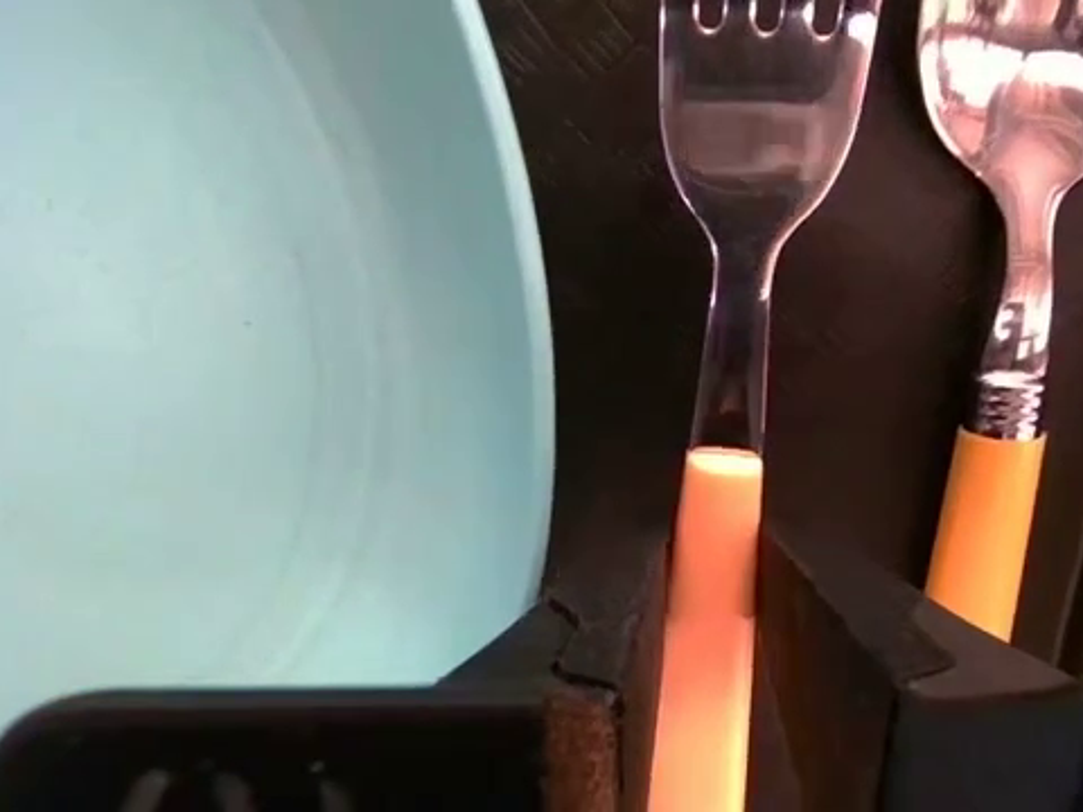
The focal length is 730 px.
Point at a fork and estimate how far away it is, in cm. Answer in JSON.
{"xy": [763, 82], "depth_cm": 9.9}
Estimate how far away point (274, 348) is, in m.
0.122
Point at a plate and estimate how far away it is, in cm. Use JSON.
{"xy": [233, 334], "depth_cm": 12.2}
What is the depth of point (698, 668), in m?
0.102
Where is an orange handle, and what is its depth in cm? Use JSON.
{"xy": [980, 549], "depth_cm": 12.1}
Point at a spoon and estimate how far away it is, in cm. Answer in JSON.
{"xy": [1054, 75], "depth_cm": 9.9}
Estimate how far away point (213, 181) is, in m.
0.114
